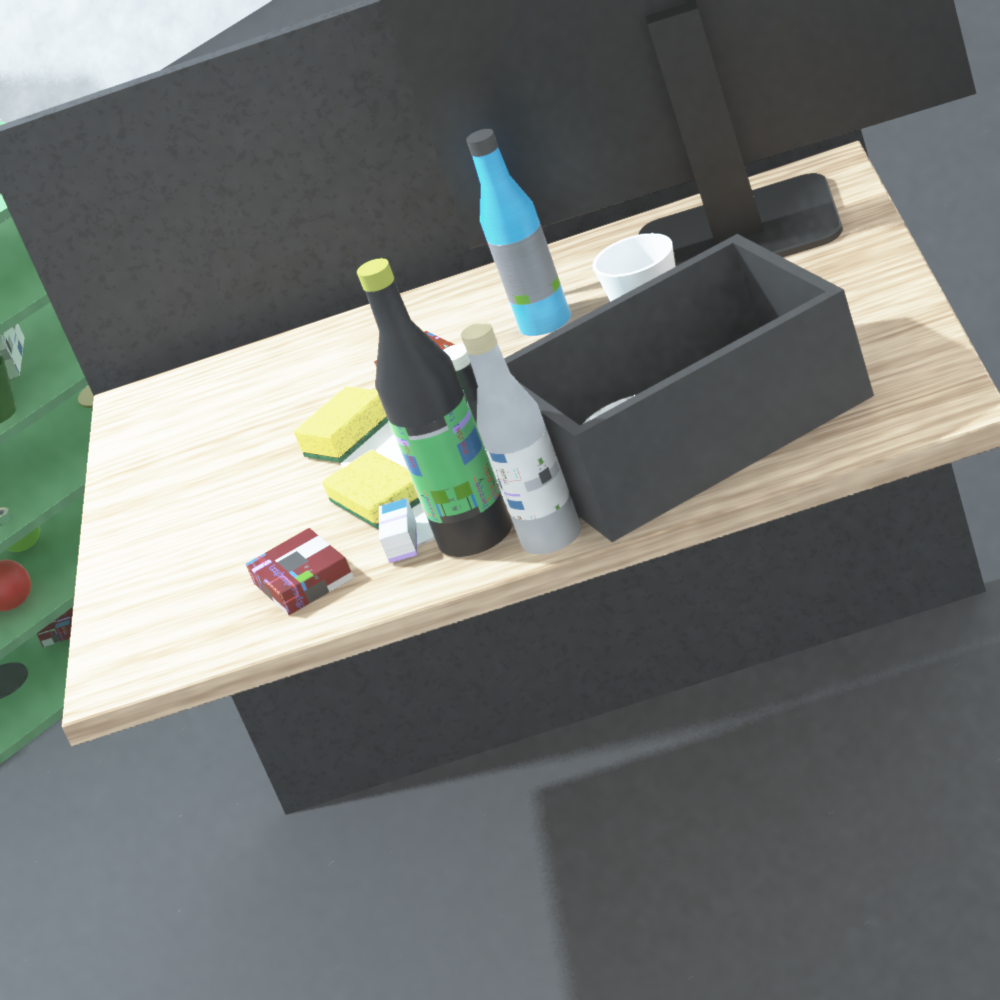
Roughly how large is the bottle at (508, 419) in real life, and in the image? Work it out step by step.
Real size: about 23.6 cm
Opposite edges: (473, 324), (556, 550)
Size in the image = sqrt((556 - 473)^2 + (550 - 324)^2) = 241 px
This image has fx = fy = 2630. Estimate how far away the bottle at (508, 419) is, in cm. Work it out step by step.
Distance from the camera = focal length * real size / size in the image = 2630 * 23.6 / 241 = 257.5 cm
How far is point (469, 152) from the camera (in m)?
2.855
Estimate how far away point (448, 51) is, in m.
2.795
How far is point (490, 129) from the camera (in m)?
2.784
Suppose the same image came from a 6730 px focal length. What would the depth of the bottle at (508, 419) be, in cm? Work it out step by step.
Distance from the camera = focal length * real size / size in the image = 6730 * 23.6 / 241 = 659.0 cm
